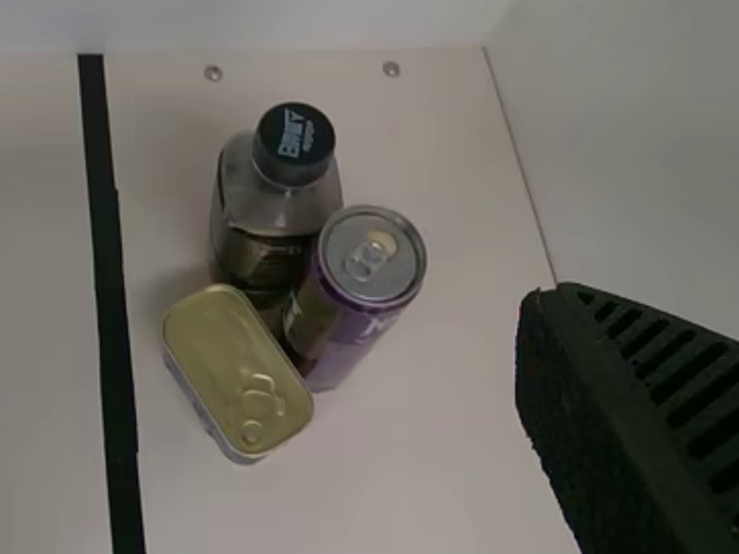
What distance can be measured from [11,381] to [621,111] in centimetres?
41.0

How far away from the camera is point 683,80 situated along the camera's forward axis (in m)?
0.46

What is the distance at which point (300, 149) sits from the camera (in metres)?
0.39

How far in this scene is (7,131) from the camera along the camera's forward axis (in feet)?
1.73

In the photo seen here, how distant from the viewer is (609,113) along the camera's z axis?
0.52 metres

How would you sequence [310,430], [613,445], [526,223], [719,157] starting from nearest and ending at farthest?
[613,445], [719,157], [310,430], [526,223]

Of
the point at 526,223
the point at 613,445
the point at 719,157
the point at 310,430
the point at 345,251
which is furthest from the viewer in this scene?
the point at 526,223

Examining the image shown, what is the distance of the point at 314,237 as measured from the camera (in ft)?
1.40

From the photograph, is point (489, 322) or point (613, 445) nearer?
point (613, 445)

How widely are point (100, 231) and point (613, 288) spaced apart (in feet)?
1.11

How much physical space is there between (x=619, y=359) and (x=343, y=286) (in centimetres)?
28.8

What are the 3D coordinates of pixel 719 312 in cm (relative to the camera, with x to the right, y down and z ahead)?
(18.9, 1.9, 45.1)

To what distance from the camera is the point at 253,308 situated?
46.7cm

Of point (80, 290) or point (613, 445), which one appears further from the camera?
point (80, 290)

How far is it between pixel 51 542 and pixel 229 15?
36.9 cm

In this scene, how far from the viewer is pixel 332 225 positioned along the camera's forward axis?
1.283 feet

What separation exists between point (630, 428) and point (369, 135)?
53.2cm

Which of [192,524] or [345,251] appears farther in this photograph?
[192,524]

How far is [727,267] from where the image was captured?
1.448 feet

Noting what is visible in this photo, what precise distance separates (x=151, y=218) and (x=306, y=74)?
0.564ft

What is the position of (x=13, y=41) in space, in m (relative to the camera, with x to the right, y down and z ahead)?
(-0.251, -0.166, 0.539)

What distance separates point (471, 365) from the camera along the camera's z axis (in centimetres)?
54.8

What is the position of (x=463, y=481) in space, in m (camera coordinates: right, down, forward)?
(0.058, 0.129, 0.514)
